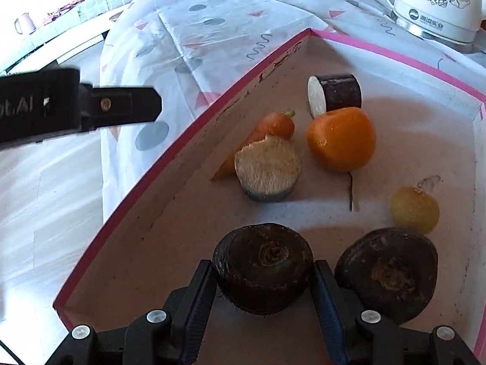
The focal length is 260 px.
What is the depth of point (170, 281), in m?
0.128
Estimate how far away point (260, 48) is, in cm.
25.6
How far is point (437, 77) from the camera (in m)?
0.181
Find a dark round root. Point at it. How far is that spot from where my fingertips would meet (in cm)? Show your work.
Where the fingertips would meet: pixel (264, 267), depth ≈ 12.9 cm
Dark round root: pixel (264, 266), depth ≈ 10.5 cm
Forward = object depth - fingertip depth = 10.5 - 12.9 = -2.4 cm
Right of the fingertips ≈ 0.0 cm
Down from the fingertips ≈ -0.7 cm
Straight-line distance = sqrt(forward^2 + right^2 + down^2) = sqrt((-2.4)^2 + 0.0^2 + (-0.7)^2) = 2.5 cm
